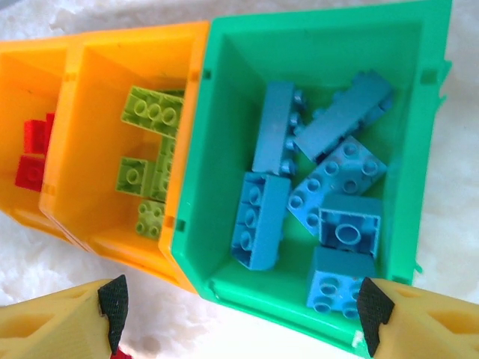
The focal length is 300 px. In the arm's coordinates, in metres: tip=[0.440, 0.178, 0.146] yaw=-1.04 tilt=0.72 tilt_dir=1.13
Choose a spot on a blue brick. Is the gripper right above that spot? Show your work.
Blue brick: at (265, 192)
Spot straight below the gripper: (306, 260)
Gap right in the image ≈ -0.027 m
Gap up in the image ≈ 0.041 m
Image right, in the arm's axes = (cos(yaw), sin(yaw)) = (cos(-1.04), sin(-1.04)) = (0.506, -0.862)
Image up, in the arm's axes = (-sin(yaw), cos(yaw)) = (0.862, 0.506)
Move = gap right × image right + gap up × image up = -0.027 × (0.506, -0.862) + 0.041 × (0.862, 0.506) = (0.022, 0.044) m
Goal = tip + move = (0.440, 0.178) + (0.022, 0.044) = (0.462, 0.222) m
Distance to move = √(0.022² + 0.044²) = 0.049 m
Lined up (within 0.02 m)? 0.049 ≥ 0.02, so no
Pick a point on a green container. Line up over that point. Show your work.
Green container: at (316, 50)
Spot straight below the gripper: (306, 260)
Gap right in the image ≈ 0.012 m
Gap up in the image ≈ 0.122 m
Image right, in the arm's axes = (cos(yaw), sin(yaw)) = (cos(-1.04), sin(-1.04)) = (0.506, -0.862)
Image up, in the arm's axes = (-sin(yaw), cos(yaw)) = (0.862, 0.506)
Move = gap right × image right + gap up × image up = 0.012 × (0.506, -0.862) + 0.122 × (0.862, 0.506) = (0.111, 0.051) m
Goal = tip + move = (0.440, 0.178) + (0.111, 0.051) = (0.551, 0.229) m
Distance to move = √(0.111² + 0.051²) = 0.122 m
Lined up before moving (within 0.02 m)? 0.122 ≥ 0.02, so no
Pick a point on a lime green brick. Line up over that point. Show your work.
Lime green brick: at (150, 209)
Spot straight below the gripper: (306, 260)
Gap right in the image ≈ -0.138 m
Gap up in the image ≈ 0.032 m
Image right, in the arm's axes = (cos(yaw), sin(yaw)) = (cos(-1.04), sin(-1.04)) = (0.506, -0.862)
Image up, in the arm's axes = (-sin(yaw), cos(yaw)) = (0.862, 0.506)
Move = gap right × image right + gap up × image up = -0.138 × (0.506, -0.862) + 0.032 × (0.862, 0.506) = (-0.042, 0.135) m
Goal = tip + move = (0.440, 0.178) + (-0.042, 0.135) = (0.398, 0.313) m
Distance to move = √((-0.042)² + 0.135²) = 0.141 m
Lined up before moving (within 0.02 m)? 0.141 ≥ 0.02, so no
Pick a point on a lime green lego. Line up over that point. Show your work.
Lime green lego: at (150, 110)
Spot straight below the gripper: (306, 260)
Gap right in the image ≈ -0.124 m
Gap up in the image ≈ 0.112 m
Image right, in the arm's axes = (cos(yaw), sin(yaw)) = (cos(-1.04), sin(-1.04)) = (0.506, -0.862)
Image up, in the arm's axes = (-sin(yaw), cos(yaw)) = (0.862, 0.506)
Move = gap right × image right + gap up × image up = -0.124 × (0.506, -0.862) + 0.112 × (0.862, 0.506) = (0.034, 0.164) m
Goal = tip + move = (0.440, 0.178) + (0.034, 0.164) = (0.474, 0.342) m
Distance to move = √(0.034² + 0.164²) = 0.167 m
Lined up before moving (within 0.02 m)? 0.167 ≥ 0.02, so no
